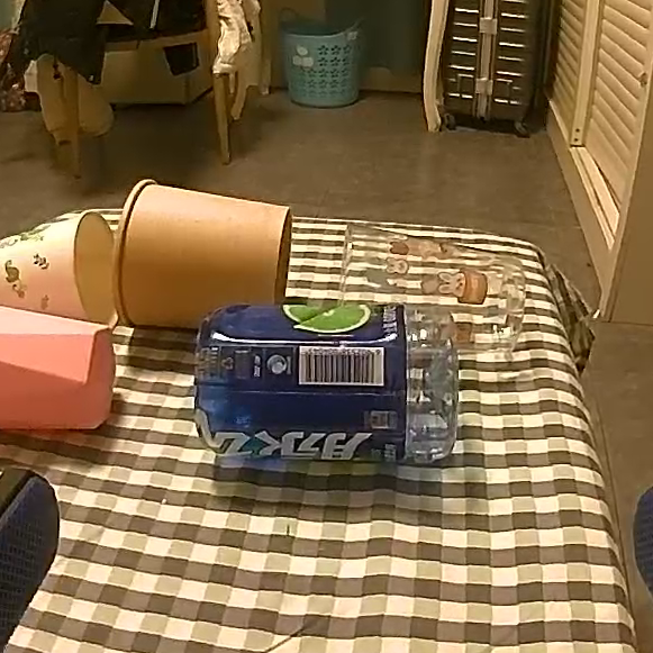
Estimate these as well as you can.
Is the width of the brown paper cup at x=190, y=251 above 6 inches? (Y/N)
Answer: N.
Give the depth of the brown paper cup at x=190, y=251 relative to the camera. Use a full sentence.
Answer: The range from the camera to the brown paper cup at x=190, y=251 is 14.3 inches.
